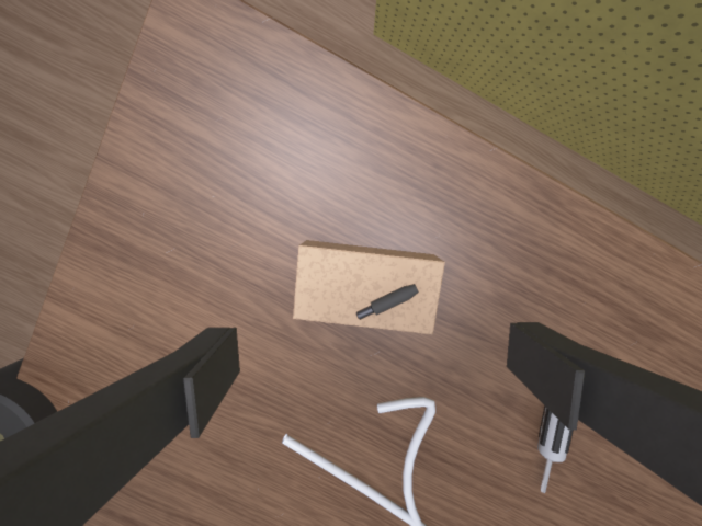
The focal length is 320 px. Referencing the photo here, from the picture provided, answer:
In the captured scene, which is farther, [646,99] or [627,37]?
[646,99]

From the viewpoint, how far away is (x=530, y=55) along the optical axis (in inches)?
25.87

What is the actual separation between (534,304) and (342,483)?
20.6 centimetres

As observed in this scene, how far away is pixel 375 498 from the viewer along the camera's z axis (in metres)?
0.253

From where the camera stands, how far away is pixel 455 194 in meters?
0.215

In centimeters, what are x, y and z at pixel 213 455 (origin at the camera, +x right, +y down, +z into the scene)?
(-11.1, 15.5, 25.7)

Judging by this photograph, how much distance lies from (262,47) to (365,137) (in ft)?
0.279

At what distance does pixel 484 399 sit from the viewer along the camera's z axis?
24.2 cm

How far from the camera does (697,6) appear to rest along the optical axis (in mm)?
417

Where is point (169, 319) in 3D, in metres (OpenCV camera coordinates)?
(-0.135, 0.042, 0.237)

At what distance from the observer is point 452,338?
0.234 metres

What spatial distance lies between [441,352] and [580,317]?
4.01 inches

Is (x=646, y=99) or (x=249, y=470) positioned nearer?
(x=249, y=470)

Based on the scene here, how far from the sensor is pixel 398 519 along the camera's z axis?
264 millimetres

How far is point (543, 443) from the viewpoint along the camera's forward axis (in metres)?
0.234

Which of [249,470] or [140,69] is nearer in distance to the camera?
[140,69]

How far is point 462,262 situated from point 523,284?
1.84 inches

